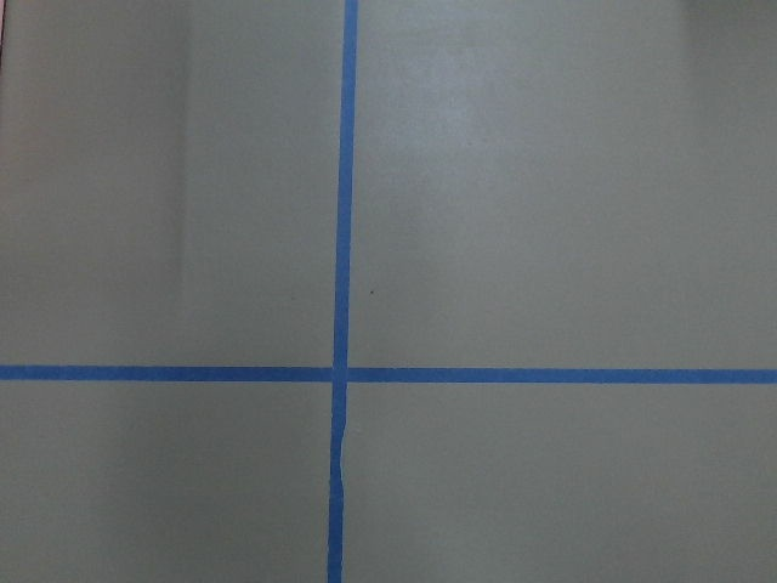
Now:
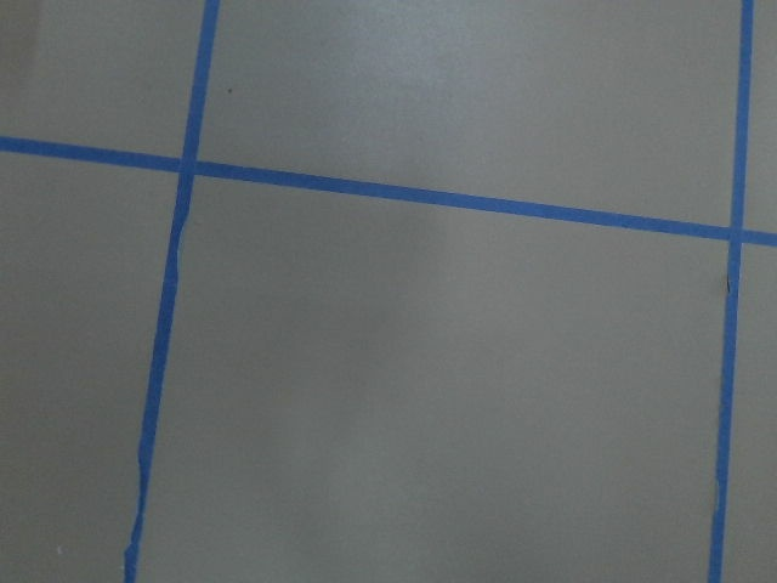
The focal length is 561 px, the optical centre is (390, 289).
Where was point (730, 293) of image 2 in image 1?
out of view
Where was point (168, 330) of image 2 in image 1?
[339, 549]
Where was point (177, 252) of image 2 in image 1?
[340, 465]
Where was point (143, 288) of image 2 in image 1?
[311, 507]
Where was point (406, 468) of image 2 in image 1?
out of view
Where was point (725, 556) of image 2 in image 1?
out of view
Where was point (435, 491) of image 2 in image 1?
out of view
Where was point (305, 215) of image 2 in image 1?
[461, 410]
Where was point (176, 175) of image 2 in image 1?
[330, 385]
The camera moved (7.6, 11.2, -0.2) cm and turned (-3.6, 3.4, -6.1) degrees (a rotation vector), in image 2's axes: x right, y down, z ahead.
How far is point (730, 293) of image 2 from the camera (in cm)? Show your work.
In image 1: out of view, so can't triangulate
Depth ≈ 41.7 cm
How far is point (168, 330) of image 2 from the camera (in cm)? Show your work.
In image 1: (339, 549)
Lens distortion: small
Corrected for the turn = (339, 549) rotated by (3.6, -3.4, 6.1) degrees = (282, 501)
Parallax in y = 501 - 330 = 171 px
Pixels from centre = 501 - 289 = 212 px
Depth = (focal length * move down - pixels from centre * move ahead) / parallax = (561 * 11.2 - 212 * (-0.2)) / 171 = (6283.2 - (-42.4)) / 171 = 6325.6 / 171 = 37.0 cm
